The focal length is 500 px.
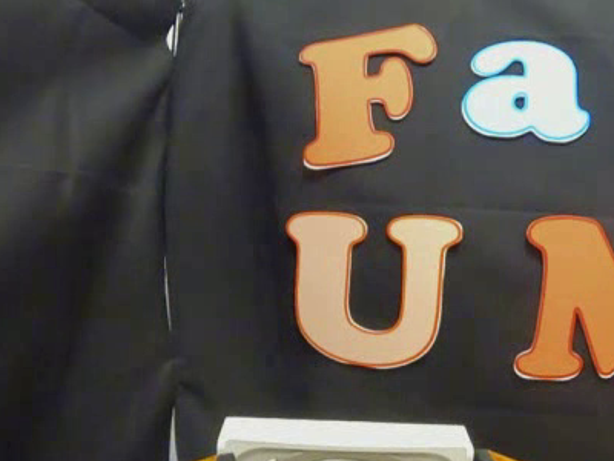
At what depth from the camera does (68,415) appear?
2.374ft

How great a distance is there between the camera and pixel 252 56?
1.056 metres

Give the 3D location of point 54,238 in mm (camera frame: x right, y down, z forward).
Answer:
(-421, 10, 742)

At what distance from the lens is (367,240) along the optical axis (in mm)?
893

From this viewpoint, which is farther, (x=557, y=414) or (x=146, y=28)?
(x=146, y=28)

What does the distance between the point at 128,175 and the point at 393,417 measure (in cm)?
73.9

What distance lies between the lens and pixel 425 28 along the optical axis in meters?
0.915

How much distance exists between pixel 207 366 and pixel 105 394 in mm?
242

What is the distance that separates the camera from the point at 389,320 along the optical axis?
859 millimetres

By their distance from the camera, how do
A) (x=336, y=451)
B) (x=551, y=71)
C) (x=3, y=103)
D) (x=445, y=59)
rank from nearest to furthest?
(x=336, y=451), (x=3, y=103), (x=551, y=71), (x=445, y=59)

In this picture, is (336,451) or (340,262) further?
(340,262)

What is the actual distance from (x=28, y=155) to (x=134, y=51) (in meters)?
0.423

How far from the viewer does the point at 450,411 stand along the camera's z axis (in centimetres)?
79.0

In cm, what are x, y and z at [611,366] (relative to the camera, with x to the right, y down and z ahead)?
(51.6, 25.9, 68.9)

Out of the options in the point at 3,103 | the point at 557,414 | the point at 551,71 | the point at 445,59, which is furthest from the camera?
the point at 445,59

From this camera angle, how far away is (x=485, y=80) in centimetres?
85.2

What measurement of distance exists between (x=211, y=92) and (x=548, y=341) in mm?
908

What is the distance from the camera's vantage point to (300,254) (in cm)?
94.6

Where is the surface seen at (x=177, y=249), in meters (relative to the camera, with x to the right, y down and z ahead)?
(-0.282, 0.045, 1.036)

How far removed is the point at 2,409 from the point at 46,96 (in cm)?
57.2

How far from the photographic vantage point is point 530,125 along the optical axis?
31.88 inches

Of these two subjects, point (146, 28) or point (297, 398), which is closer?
point (297, 398)

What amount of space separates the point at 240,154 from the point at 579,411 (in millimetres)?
880
